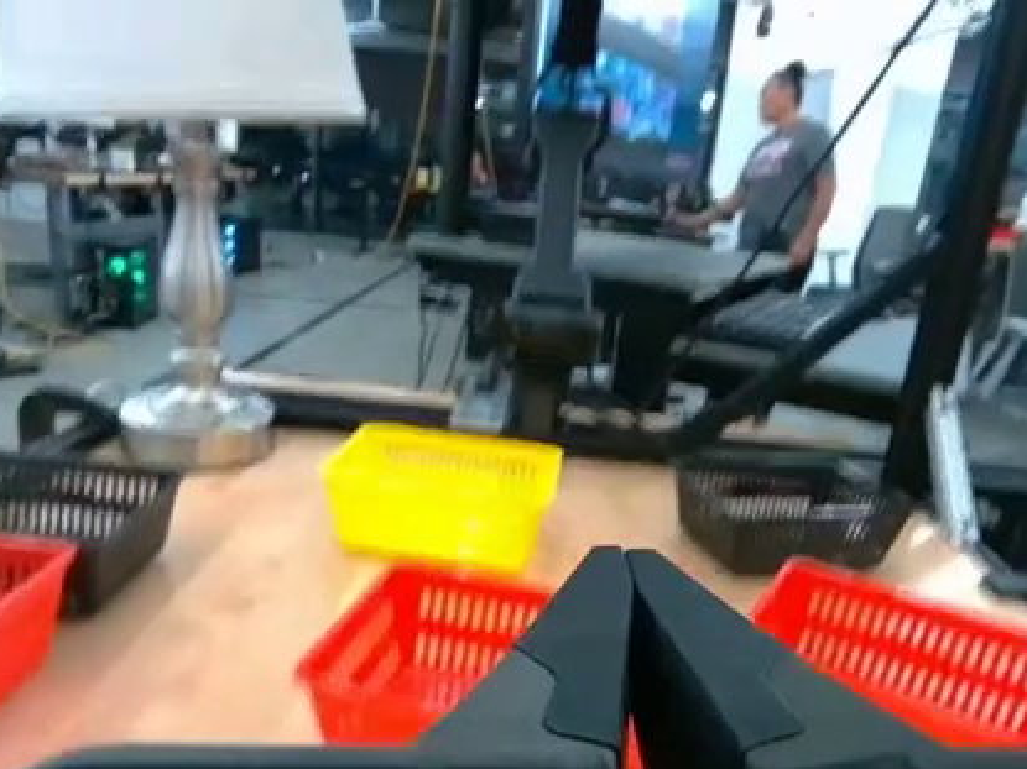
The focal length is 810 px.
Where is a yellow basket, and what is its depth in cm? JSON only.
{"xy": [441, 495], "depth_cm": 50.3}
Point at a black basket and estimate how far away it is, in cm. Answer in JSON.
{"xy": [95, 505], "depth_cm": 49.7}
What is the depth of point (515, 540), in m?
0.515
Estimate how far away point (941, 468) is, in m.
0.716
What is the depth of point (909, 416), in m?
0.758
